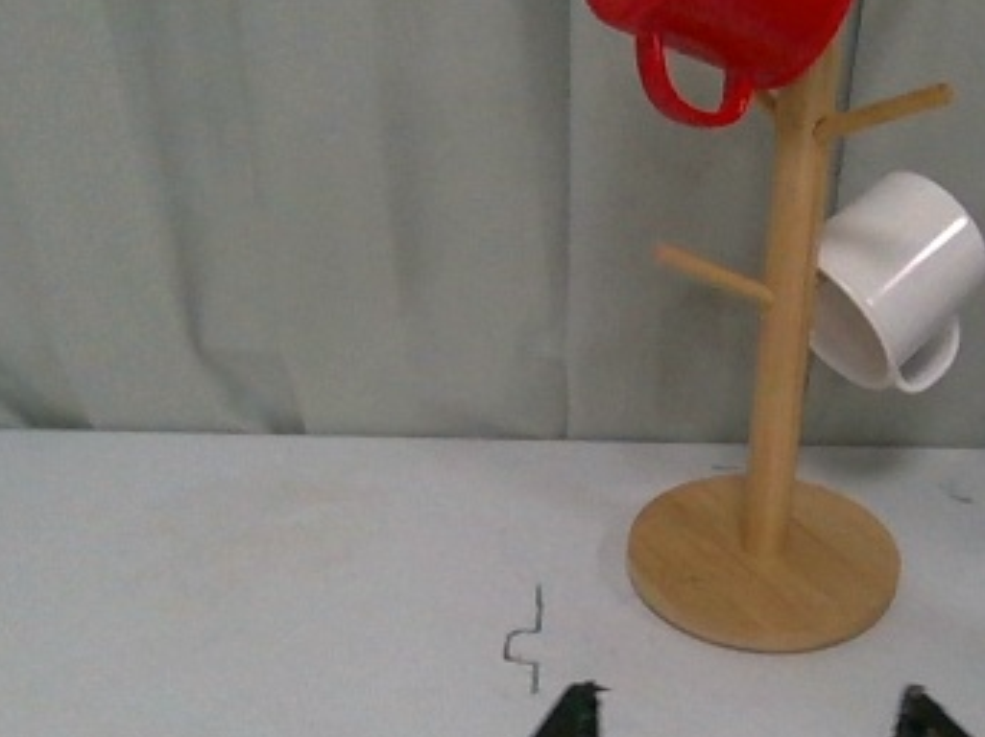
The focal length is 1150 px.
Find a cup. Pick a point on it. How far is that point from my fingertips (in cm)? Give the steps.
Where the fingertips would meet: pixel (720, 694), depth ≈ 10.2 cm
Cup: pixel (902, 260), depth ≈ 46.9 cm
Forward = object depth − fingertip depth = 46.9 − 10.2 = 36.7 cm
Right of the fingertips ≈ 10.7 cm
Down from the fingertips ≈ -10.0 cm
Straight-line distance = √(forward² + right² + down²) = √(36.7² + 10.7² + (-10.0)²) = 39.5 cm
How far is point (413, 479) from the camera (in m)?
0.615
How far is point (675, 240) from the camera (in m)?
0.553
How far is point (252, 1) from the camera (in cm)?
48.5
